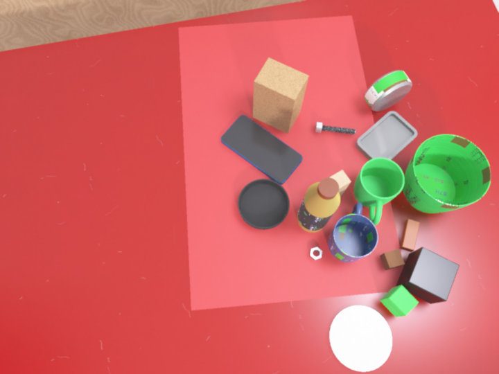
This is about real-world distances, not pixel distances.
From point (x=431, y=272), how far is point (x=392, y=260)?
around 6.5cm

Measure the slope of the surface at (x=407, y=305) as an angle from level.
around 0°

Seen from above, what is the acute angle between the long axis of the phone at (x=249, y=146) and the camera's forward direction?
around 53°

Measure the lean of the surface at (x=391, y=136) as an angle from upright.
around 90°

